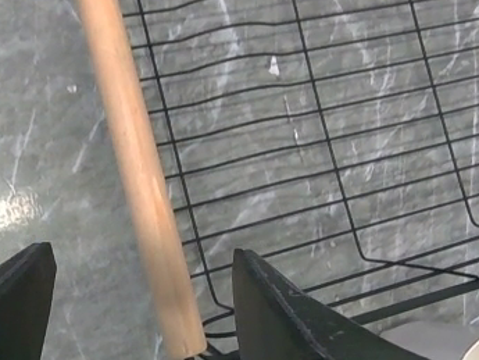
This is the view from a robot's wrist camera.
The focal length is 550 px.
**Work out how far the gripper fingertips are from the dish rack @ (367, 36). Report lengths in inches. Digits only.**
17.1

